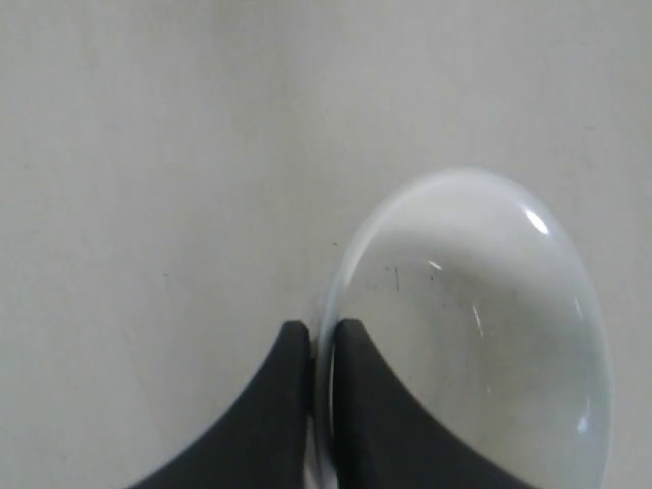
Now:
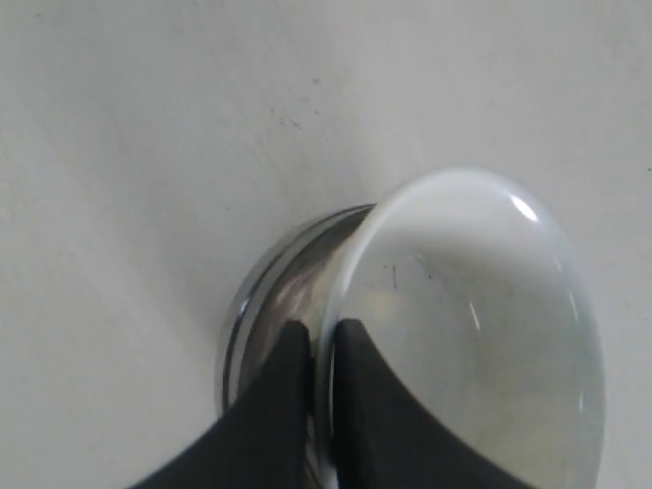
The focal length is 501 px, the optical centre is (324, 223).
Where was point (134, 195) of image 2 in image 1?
hidden
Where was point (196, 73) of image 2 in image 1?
hidden
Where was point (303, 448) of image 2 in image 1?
on the gripper
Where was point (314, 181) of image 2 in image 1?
hidden
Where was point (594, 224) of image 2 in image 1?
out of view
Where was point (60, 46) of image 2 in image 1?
[179, 310]
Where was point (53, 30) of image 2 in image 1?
[176, 294]
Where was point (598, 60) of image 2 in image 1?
out of view
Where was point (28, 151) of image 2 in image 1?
[130, 420]
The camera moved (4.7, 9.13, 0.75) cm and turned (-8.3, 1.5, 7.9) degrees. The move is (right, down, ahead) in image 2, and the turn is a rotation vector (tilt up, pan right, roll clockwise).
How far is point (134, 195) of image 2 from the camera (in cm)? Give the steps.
Match in image 1: hidden, so can't triangulate
Estimated depth ≈ 22.8 cm
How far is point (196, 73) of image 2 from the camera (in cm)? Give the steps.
Match in image 1: hidden, so can't triangulate
Estimated depth ≈ 24.2 cm
